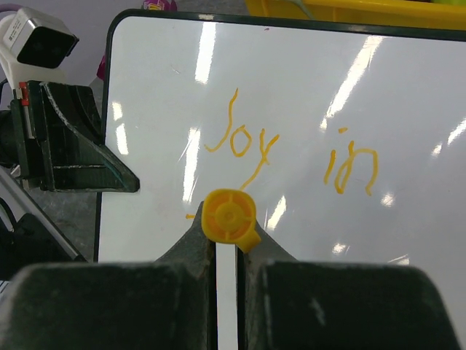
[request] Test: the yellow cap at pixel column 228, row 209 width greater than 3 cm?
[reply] no
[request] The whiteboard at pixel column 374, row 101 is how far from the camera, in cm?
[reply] 18.2 cm
